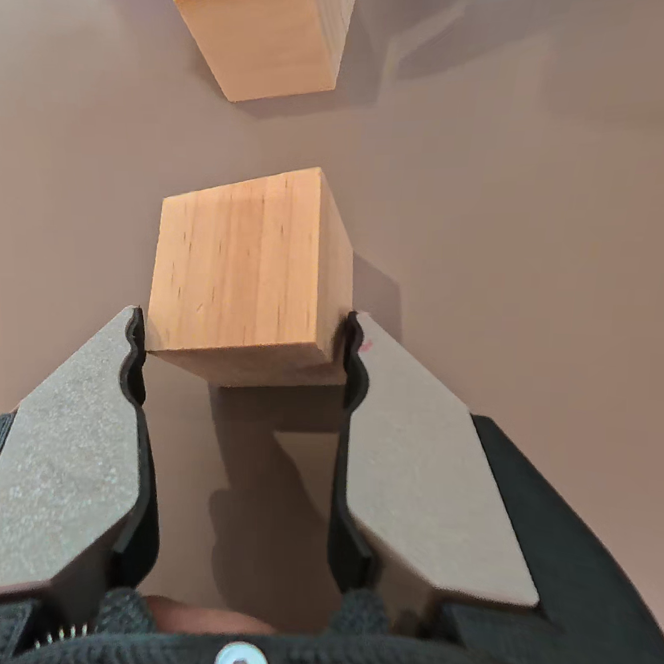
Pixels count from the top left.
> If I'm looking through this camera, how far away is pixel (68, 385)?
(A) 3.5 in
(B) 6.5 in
A
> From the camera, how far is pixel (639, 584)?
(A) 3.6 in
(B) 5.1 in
B
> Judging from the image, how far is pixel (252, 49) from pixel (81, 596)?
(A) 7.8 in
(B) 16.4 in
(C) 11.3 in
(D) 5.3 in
A
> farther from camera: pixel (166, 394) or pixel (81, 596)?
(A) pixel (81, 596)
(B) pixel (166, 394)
B
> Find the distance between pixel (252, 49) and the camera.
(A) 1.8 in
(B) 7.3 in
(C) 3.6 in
B
